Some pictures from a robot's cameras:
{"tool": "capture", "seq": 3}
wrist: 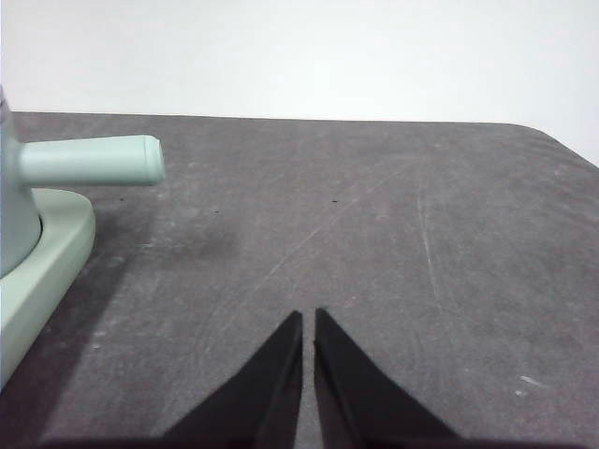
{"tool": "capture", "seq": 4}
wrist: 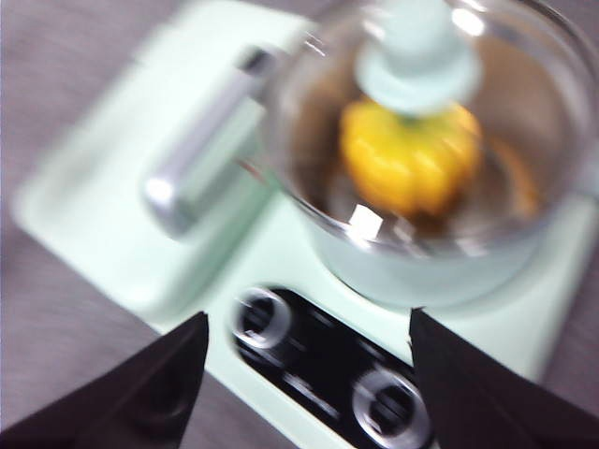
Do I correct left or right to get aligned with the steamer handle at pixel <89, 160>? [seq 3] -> left
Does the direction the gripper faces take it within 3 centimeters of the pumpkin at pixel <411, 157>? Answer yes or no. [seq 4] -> no
